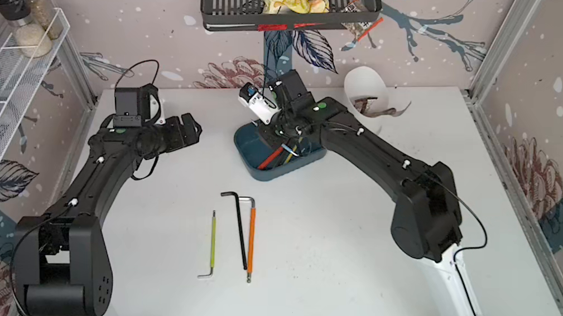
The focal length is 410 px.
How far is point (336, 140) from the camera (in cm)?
69.4
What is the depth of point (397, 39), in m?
1.163
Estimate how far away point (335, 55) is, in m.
1.205
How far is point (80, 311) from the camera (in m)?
0.473
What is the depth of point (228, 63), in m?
1.212
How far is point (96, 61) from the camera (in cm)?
119.2
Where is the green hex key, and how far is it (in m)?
(214, 222), 0.966 m
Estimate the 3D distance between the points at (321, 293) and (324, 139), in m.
0.376
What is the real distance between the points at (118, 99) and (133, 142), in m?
0.116
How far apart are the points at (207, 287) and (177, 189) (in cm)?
26.0
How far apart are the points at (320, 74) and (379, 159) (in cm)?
65.5
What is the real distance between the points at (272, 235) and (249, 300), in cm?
14.9
